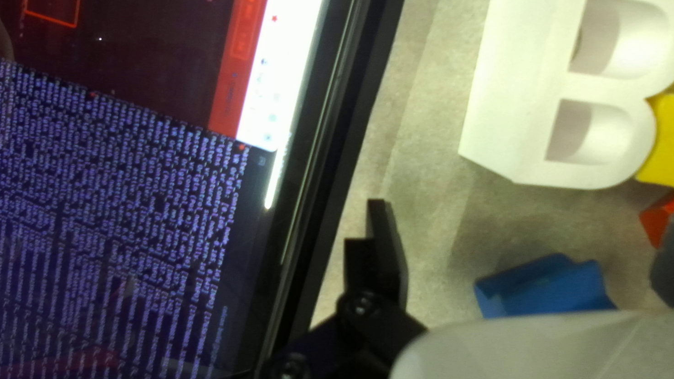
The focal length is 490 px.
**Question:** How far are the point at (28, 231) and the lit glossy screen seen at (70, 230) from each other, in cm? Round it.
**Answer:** 2 centimeters.

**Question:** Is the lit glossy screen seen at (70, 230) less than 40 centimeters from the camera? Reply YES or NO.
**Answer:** YES.

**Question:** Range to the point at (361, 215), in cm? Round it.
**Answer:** 19 centimeters.

